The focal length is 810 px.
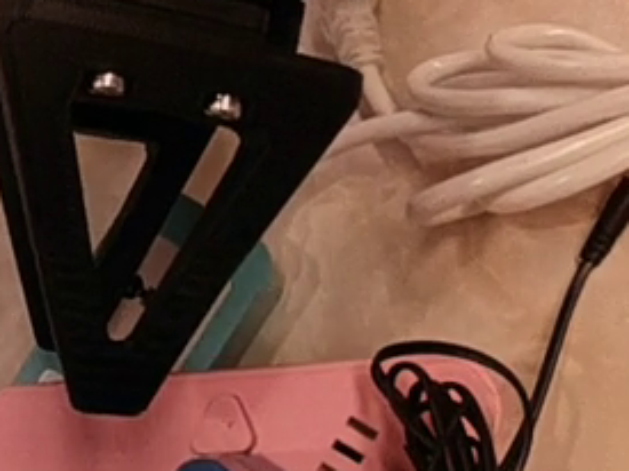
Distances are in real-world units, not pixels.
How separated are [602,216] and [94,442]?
0.490 ft

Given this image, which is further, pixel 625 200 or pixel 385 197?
pixel 385 197

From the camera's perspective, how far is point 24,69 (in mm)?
123

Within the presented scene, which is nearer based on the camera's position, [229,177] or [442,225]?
[229,177]

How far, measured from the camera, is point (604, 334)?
207 millimetres

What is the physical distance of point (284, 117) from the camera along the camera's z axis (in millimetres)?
140

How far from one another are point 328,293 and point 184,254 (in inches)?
4.24

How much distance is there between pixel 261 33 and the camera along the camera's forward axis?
13.9 centimetres

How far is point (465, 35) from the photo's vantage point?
271 millimetres

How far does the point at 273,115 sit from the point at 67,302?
49 millimetres

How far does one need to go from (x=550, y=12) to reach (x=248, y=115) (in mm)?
162

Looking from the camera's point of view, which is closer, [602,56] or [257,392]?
[257,392]

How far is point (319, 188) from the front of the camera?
0.876ft

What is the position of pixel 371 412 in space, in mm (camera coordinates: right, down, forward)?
(13, 39, 175)

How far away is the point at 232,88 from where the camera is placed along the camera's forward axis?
0.445 feet

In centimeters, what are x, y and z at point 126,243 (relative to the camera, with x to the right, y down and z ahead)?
(-4.1, 0.1, 17.4)

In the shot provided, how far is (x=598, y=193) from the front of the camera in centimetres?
22.7

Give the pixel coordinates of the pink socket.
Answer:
(177,462)
